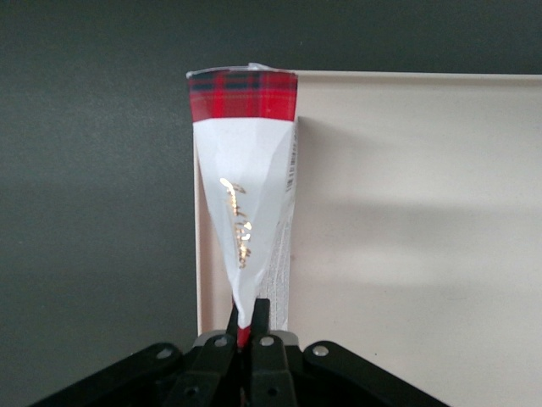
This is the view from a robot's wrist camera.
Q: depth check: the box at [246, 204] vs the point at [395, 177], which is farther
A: The more distant is the point at [395, 177].
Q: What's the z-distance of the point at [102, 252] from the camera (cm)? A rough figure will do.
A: That's 24 cm.
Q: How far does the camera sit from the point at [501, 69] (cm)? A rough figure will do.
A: 23 cm.
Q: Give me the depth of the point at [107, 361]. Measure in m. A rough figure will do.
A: Depth: 0.26 m.
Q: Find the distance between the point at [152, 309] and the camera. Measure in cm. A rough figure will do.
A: Estimated at 25 cm.
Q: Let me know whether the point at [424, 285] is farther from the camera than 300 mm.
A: no
